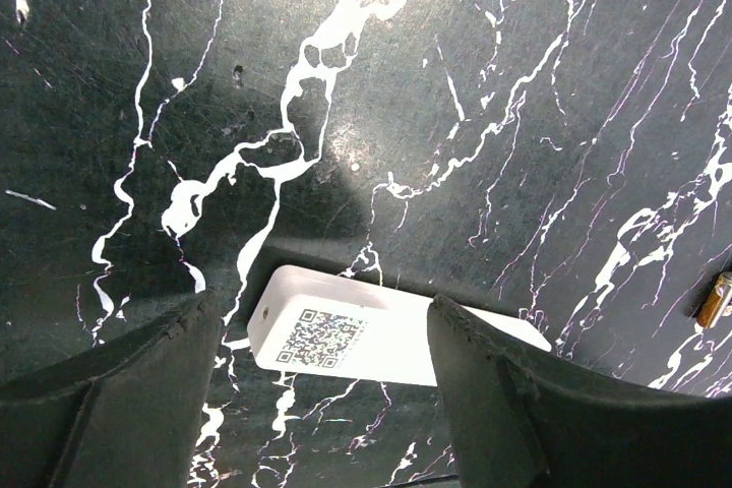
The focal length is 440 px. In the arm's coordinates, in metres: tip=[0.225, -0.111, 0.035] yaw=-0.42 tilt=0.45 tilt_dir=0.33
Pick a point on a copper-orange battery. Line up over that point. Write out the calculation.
Copper-orange battery: pixel (715, 304)
Spot straight below the gripper: (320, 298)
Offset right in the picture ≈ 0.274 m
Offset up in the picture ≈ -0.087 m
Picture right, in the arm's axes = (cos(yaw), sin(yaw)) = (cos(-0.42), sin(-0.42)) = (0.913, -0.408)
Picture up, in the arm's axes = (-sin(yaw), cos(yaw)) = (0.408, 0.913)
Move = offset right · picture right + offset up · picture up = 0.274 · (0.913, -0.408) + (-0.087) · (0.408, 0.913) = (0.215, -0.191) m
Target = tip + move = (0.225, -0.111) + (0.215, -0.191) = (0.440, -0.302) m
Length of the move = √(0.215² + (-0.191)²) = 0.288 m
Already lined up (within 0.02 m)? 0.288 ≥ 0.02, so no
